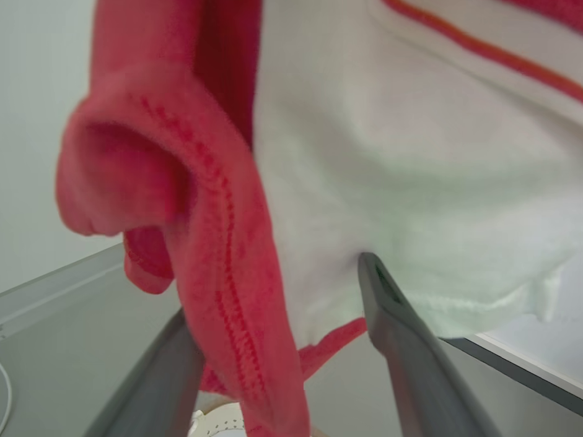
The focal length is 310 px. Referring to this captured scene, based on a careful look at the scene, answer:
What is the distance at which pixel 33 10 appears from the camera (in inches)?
18.91

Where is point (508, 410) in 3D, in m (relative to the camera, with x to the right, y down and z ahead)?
(0.412, 0.364, 0.519)

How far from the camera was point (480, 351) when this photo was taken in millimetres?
635

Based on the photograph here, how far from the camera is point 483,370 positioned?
59.5 centimetres

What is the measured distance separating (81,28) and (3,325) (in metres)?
0.56

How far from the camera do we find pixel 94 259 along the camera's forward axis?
707mm

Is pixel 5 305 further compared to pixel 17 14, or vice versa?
pixel 5 305

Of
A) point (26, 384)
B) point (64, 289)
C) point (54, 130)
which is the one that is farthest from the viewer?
point (64, 289)

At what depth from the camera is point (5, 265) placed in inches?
22.59

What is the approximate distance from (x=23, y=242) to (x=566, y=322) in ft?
3.49

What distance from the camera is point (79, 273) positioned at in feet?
2.27

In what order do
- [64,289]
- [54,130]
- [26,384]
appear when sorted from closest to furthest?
[26,384], [54,130], [64,289]

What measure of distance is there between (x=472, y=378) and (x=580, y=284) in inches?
10.59

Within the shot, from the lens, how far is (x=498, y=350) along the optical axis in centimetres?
63.2

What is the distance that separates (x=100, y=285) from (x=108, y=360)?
24.8cm

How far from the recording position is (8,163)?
0.52 m

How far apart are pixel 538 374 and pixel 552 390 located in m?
0.04

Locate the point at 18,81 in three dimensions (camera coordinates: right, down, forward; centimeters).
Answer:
(-43.7, -22.0, 49.4)

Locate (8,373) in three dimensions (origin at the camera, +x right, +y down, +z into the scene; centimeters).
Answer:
(-46.9, 25.5, 47.5)

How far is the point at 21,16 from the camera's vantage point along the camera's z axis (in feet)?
1.55

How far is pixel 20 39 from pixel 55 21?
0.06 metres

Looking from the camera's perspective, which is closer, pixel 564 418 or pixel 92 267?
pixel 564 418

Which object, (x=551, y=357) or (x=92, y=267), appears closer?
(x=551, y=357)
